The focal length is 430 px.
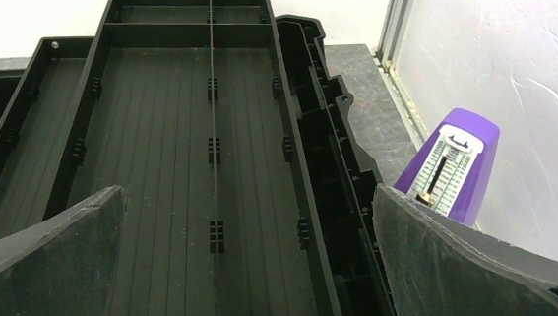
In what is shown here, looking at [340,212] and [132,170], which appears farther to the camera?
[340,212]

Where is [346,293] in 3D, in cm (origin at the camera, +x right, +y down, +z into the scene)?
(5.0, 10.2, 32.5)

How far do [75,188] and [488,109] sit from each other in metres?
0.46

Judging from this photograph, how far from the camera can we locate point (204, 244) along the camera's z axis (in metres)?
0.25

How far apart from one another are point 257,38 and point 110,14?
0.14 meters

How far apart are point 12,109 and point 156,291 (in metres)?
0.26

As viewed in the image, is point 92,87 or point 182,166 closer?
point 182,166

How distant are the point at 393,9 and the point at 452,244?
2.305 feet

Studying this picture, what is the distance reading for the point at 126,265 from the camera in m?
0.23

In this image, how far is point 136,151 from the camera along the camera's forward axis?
0.29 metres

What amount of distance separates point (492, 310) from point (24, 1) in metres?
0.77

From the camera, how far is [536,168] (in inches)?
17.64

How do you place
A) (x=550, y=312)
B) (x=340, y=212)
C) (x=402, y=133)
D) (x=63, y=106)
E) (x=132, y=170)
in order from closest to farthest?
(x=550, y=312) < (x=132, y=170) < (x=340, y=212) < (x=63, y=106) < (x=402, y=133)

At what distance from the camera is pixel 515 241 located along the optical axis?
0.49 m

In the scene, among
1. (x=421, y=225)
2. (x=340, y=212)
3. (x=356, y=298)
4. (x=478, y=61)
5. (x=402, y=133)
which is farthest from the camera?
(x=402, y=133)

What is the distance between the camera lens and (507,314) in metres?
0.07

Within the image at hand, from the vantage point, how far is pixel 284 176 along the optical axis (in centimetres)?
29.0

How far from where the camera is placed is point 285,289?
235mm

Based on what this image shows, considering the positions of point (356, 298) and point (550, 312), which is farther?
point (356, 298)

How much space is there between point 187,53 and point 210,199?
167 mm

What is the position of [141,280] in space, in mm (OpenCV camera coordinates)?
(-75, 66, 229)

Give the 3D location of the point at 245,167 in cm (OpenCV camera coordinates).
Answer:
(-2.3, 0.7, 29.1)

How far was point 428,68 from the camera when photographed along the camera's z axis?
25.77 inches
